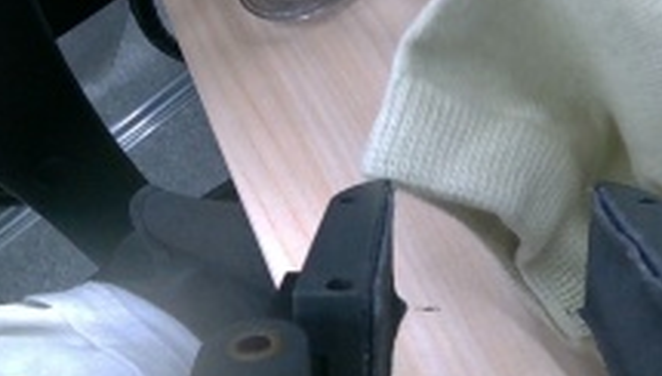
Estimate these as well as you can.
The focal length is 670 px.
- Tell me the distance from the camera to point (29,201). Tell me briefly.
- Somewhere near 17.3 inches.
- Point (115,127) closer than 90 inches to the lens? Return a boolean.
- true
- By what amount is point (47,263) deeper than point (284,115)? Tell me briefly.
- by 43.5 inches
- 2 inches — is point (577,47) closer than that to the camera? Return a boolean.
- false
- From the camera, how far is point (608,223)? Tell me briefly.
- 3.4 inches, roughly.
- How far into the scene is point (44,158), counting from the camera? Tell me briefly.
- Roughly 16.2 inches.
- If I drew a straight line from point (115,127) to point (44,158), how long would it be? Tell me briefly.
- Close to 41.1 inches.
